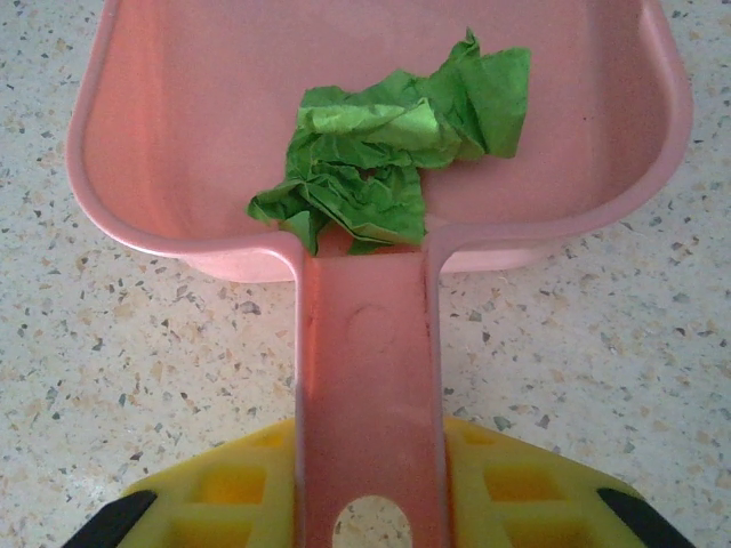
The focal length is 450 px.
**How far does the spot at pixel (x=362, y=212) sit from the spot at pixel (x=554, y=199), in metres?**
0.053 metres

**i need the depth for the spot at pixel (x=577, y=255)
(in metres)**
0.115 metres

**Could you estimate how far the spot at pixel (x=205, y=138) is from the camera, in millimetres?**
134 millimetres

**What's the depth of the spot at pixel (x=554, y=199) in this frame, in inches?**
4.8 inches

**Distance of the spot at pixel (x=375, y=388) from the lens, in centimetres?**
8.2 centimetres

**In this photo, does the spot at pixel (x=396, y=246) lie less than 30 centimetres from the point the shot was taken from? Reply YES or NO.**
YES

